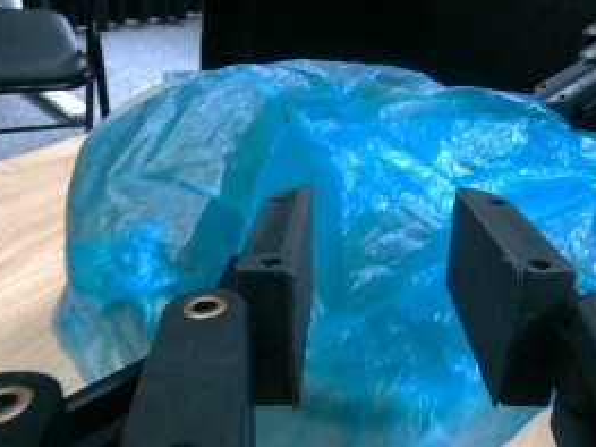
How far back from the lens is point 232,439?
Answer: 0.050m
From where this photo was taken, how far away is point 295,250?
Answer: 0.082m
distance camera point 162,39
Answer: 2.382m
Is point 293,32 more in the foreground than point 50,298?
Answer: no
What's the straight distance from point 472,323 over to point 232,439?
Answer: 0.055m
